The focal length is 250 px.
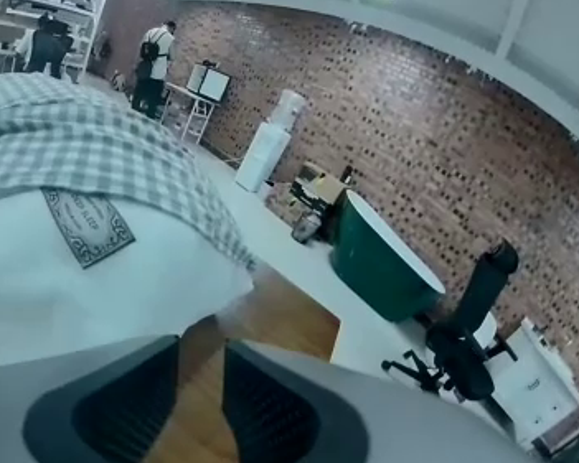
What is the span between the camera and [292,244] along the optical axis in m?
2.552

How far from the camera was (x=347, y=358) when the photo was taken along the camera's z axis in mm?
1621

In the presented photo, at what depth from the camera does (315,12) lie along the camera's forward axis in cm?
280.8

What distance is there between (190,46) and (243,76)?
155.4 cm

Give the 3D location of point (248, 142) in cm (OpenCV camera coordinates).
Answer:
(-54.8, -128.1, 344.7)

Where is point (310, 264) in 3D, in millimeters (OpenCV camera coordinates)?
(205, 308, 2416)

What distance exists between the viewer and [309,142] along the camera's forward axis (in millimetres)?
3116

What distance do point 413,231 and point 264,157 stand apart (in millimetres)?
1854

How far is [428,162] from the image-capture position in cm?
263.2

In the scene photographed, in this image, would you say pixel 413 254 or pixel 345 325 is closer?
pixel 345 325

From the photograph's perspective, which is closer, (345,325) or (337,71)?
(345,325)

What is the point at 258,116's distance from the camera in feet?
10.983

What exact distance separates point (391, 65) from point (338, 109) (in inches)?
31.74

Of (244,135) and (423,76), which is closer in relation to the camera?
(423,76)

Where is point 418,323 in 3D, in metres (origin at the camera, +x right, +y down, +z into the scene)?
(1.451, 0.998, 2.739)

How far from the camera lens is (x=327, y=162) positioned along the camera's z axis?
3059 mm

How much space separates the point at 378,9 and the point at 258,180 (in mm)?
2651

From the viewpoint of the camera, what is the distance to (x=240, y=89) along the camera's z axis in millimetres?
3406

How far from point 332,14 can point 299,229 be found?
2.831m

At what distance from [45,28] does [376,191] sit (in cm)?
428.8

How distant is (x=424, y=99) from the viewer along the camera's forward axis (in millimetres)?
2537
